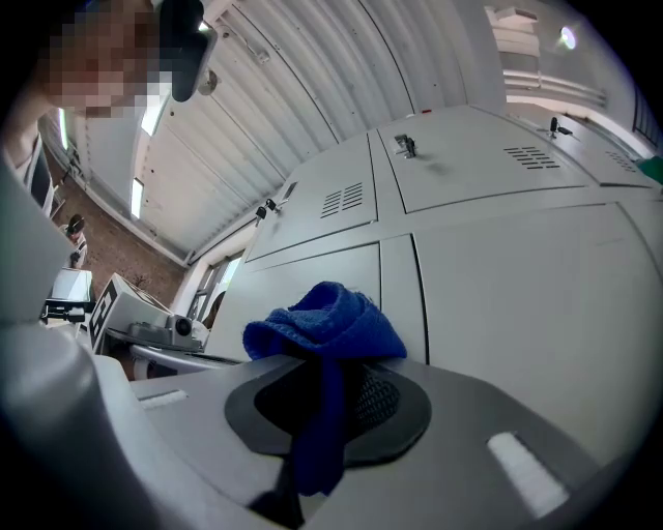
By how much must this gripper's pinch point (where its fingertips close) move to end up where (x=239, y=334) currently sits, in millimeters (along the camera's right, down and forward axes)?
(-120, 41, 77)

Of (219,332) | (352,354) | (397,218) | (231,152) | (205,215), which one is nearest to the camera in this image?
(352,354)

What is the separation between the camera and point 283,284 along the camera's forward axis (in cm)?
19.2

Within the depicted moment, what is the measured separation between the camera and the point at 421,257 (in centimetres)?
12.0

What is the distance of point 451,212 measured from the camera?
0.124m

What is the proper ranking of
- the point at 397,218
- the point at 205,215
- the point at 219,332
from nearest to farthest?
the point at 397,218 → the point at 219,332 → the point at 205,215

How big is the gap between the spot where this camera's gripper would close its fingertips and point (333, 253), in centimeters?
9.7

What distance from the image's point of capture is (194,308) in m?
2.188

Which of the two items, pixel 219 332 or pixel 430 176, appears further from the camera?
pixel 219 332

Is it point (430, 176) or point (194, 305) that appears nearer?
point (430, 176)

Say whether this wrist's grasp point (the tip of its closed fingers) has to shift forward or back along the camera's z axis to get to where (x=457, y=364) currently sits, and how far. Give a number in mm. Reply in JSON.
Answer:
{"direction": "back", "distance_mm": 36}

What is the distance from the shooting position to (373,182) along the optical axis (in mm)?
216

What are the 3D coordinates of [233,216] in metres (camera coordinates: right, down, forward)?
(-1.526, -0.745, 2.104)

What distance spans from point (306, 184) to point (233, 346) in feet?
1.189

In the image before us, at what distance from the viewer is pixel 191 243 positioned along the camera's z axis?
8.684ft

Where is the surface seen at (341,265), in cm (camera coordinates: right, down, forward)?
(0.8, 0.0, 16.0)

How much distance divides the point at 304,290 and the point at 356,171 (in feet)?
0.774

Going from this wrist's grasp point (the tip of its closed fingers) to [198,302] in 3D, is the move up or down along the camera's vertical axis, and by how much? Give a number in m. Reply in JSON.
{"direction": "down", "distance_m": 0.608}

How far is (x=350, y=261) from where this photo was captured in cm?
15.7

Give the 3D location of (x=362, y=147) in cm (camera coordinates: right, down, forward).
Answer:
(7.1, -29.5, 33.5)

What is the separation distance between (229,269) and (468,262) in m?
2.833

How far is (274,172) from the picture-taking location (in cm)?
155.1

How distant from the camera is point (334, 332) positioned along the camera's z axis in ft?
0.261

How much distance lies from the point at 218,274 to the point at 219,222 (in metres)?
0.928

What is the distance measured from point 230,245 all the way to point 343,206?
2609mm

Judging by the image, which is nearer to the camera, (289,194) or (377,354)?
(377,354)

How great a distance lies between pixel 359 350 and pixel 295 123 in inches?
68.13
